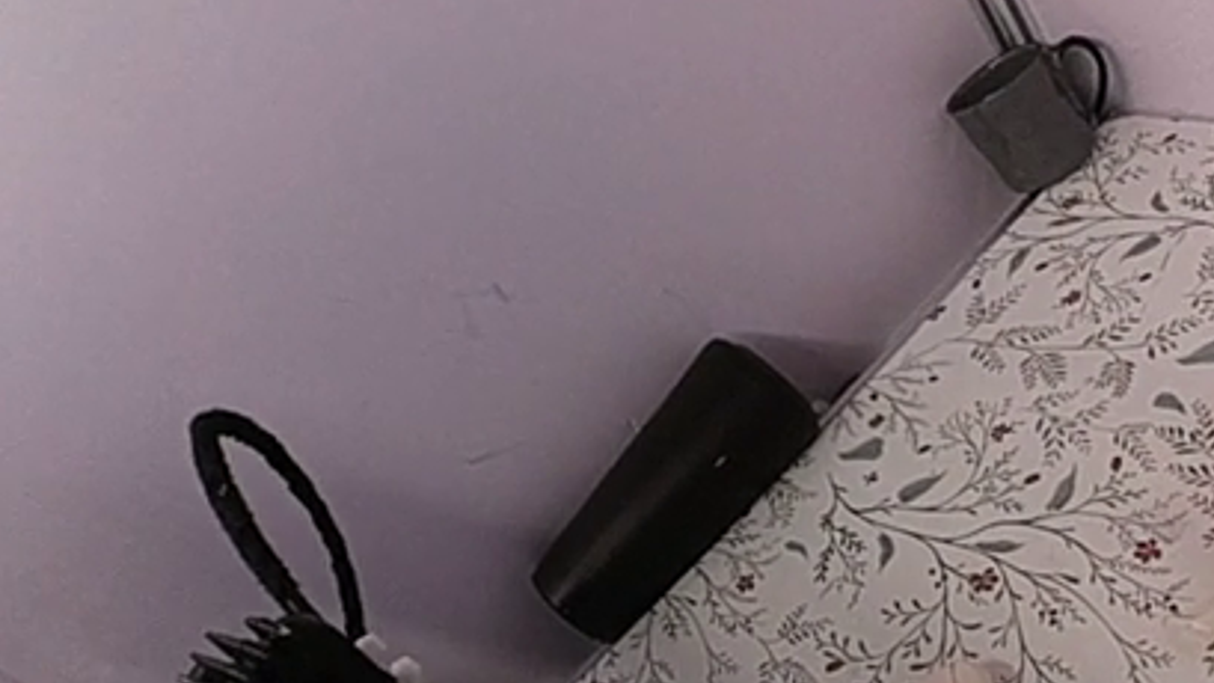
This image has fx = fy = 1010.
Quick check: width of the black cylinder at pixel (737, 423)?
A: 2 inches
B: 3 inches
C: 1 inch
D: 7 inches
B
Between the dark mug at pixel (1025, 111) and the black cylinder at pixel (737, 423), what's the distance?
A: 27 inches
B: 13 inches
B
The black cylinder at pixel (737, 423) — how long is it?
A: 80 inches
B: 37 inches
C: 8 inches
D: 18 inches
C
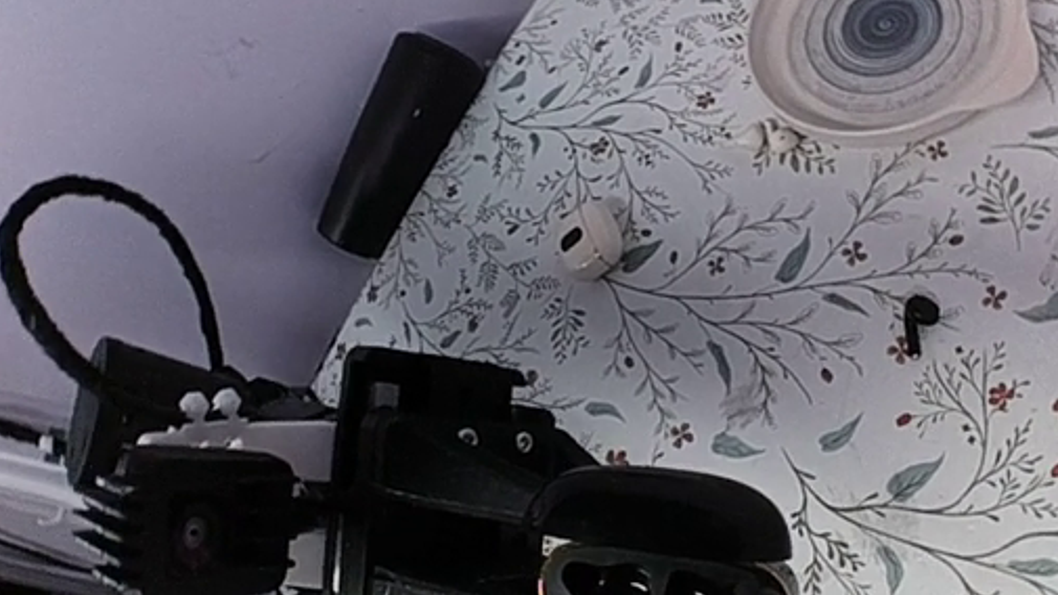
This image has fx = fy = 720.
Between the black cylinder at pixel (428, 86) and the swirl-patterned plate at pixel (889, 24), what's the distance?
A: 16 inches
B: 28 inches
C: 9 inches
A
